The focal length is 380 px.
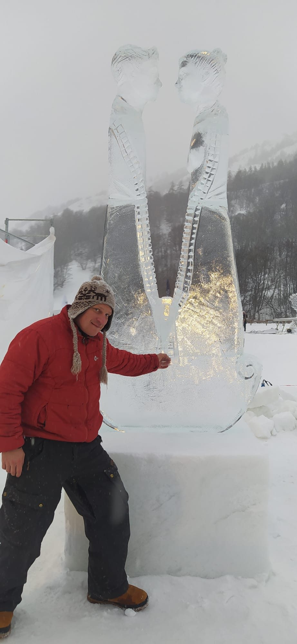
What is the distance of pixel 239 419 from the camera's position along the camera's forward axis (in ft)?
5.82

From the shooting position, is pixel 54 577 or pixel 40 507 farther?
pixel 54 577

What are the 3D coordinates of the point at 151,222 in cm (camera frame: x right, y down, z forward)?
(9, -273, 1042)

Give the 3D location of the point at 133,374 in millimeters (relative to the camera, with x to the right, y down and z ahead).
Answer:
(-55, 196, 1441)

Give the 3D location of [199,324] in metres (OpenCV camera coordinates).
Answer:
(0.22, 0.01, 1.67)

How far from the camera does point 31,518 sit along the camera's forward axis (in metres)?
1.12

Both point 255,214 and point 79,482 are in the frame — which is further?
point 255,214

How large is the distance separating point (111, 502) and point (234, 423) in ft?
2.24

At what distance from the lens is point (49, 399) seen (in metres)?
1.15

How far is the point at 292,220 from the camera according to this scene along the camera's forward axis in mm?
19281

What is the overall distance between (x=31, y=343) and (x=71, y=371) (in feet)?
0.48

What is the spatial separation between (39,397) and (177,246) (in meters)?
5.42

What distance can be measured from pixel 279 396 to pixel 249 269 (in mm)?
13887

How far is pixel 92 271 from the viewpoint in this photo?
15.4m

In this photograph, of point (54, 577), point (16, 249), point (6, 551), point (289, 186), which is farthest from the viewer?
point (289, 186)

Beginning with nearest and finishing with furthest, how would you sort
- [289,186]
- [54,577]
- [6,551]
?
[6,551], [54,577], [289,186]

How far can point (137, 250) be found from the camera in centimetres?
171

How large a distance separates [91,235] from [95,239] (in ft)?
1.79

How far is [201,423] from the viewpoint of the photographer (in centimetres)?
168

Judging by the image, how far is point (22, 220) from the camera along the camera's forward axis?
159 inches

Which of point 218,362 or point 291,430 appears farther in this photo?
point 291,430

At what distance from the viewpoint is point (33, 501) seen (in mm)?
1126

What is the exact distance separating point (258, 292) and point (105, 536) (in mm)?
15792
